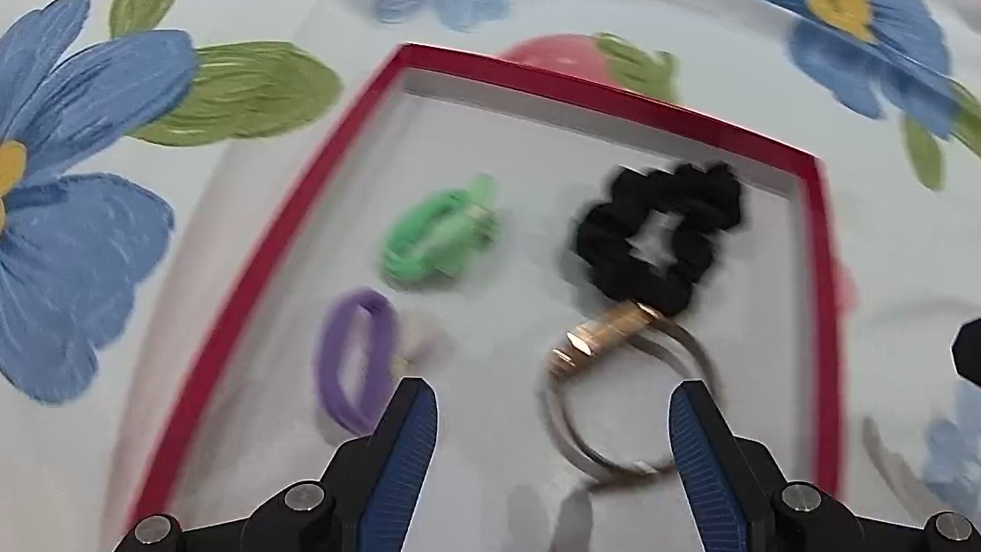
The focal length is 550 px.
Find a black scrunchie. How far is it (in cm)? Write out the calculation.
Pixel: (707, 197)
Edge pixels: (608, 193), (714, 260)
Apparent size = √((714 - 608)² + (260 - 193)²) = 125 px
Actual size ≈ 5.0 cm
Depth = focal length · actual size / apparent size = 550 · 5.0 / 125 = 22.0 cm
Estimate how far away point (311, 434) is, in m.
0.162
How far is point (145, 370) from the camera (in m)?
0.155
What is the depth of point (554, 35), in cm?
28.3
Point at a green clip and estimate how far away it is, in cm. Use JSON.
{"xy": [433, 241], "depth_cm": 19.7}
